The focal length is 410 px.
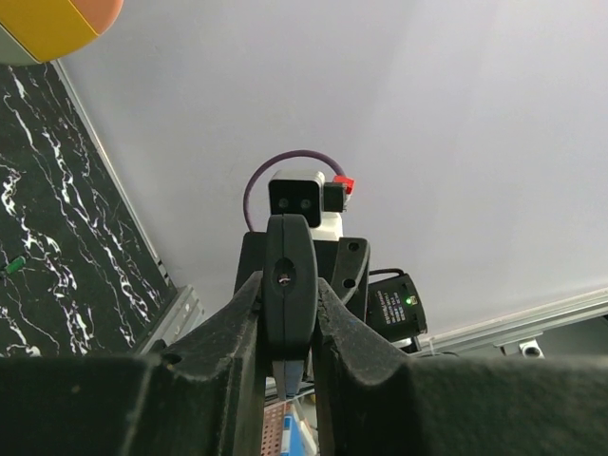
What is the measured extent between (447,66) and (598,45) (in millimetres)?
239

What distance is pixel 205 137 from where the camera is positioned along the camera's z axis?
29.97 inches

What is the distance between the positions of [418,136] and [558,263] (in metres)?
0.393

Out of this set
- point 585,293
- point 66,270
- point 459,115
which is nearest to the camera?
point 66,270

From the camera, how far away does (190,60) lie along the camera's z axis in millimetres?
716

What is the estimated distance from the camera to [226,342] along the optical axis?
0.275 feet

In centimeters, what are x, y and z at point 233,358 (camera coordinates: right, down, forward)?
(-1.3, 2.4, 7.3)

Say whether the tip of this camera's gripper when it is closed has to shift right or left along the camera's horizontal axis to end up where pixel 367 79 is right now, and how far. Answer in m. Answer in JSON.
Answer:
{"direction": "right", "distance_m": 0.114}

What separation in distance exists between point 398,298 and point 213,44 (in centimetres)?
56.3

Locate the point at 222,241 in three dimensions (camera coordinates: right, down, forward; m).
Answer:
(-0.166, 0.028, 0.835)

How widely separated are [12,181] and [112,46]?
340 mm

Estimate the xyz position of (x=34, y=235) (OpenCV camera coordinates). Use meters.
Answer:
(-0.340, 0.009, 0.507)

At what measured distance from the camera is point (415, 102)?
0.720 metres

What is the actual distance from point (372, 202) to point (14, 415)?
77.9 centimetres

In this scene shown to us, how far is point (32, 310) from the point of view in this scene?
0.465 meters

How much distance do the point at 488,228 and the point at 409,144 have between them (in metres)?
0.232

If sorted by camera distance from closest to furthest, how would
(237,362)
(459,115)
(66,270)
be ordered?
(237,362) → (66,270) → (459,115)

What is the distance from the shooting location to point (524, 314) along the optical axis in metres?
0.857

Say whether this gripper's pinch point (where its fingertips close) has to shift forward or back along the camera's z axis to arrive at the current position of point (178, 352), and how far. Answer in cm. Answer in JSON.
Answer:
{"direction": "back", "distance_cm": 7.2}

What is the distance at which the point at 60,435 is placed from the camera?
0.030 meters

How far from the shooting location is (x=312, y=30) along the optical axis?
0.689 metres

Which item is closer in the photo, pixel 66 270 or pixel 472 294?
pixel 66 270

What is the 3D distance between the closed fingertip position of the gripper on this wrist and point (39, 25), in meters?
0.475

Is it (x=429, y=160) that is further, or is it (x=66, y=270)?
(x=429, y=160)

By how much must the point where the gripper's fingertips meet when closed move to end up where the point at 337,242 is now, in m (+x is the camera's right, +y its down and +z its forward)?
(0.030, -0.009, 0.147)

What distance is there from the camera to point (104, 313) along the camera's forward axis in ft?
1.928

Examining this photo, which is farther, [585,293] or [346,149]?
[585,293]
